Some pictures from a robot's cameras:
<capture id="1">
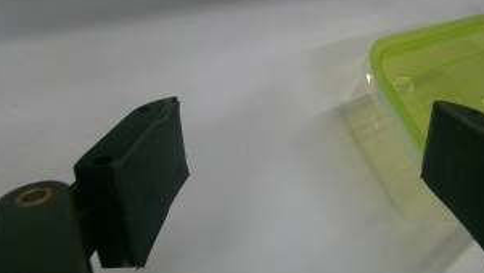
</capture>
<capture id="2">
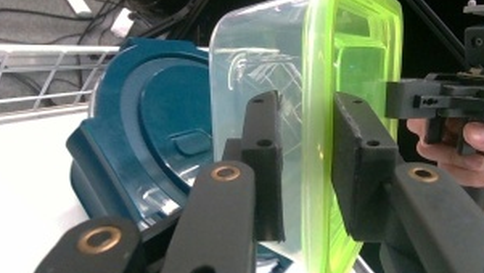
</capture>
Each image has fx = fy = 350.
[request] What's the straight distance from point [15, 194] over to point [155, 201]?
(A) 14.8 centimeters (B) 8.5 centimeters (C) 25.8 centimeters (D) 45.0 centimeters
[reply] (B)
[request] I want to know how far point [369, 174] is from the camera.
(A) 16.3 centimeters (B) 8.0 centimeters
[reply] (B)
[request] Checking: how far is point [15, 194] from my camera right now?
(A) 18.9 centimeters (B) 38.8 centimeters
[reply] (A)
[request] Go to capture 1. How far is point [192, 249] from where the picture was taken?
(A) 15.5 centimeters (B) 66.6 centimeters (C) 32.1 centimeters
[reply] (A)
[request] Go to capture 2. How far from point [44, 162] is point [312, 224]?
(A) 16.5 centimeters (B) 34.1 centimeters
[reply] (A)
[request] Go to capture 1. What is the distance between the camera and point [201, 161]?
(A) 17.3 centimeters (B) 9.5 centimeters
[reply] (A)
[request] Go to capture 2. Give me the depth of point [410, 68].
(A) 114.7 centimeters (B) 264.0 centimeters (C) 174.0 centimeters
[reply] (A)
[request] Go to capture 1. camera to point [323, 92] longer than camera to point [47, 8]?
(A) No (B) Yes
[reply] (B)
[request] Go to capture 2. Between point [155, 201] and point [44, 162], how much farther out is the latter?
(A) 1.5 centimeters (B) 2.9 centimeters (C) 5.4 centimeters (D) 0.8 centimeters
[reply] (C)
